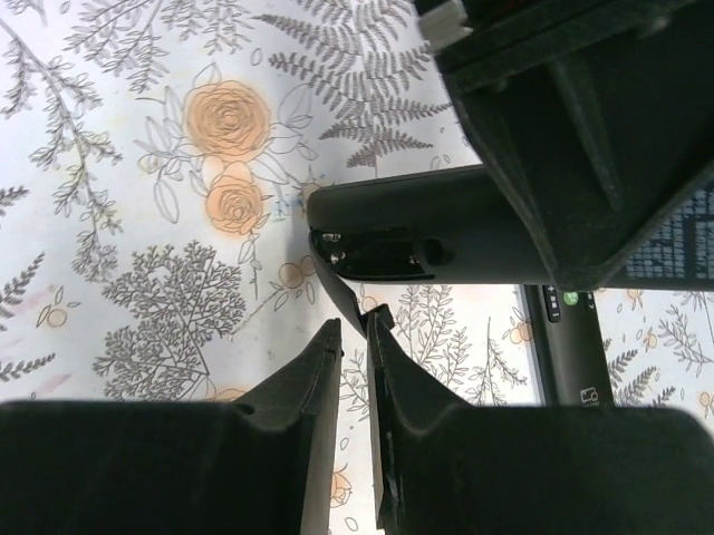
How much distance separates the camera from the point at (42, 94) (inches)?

roughly 7.4 inches

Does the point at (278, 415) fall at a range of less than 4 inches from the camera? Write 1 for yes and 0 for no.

1

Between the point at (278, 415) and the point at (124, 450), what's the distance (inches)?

roughly 1.6 inches

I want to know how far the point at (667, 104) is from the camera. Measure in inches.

roughly 3.5 inches

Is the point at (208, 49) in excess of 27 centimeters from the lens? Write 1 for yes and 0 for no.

0

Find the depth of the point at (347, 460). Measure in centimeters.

roughly 21.4 centimeters

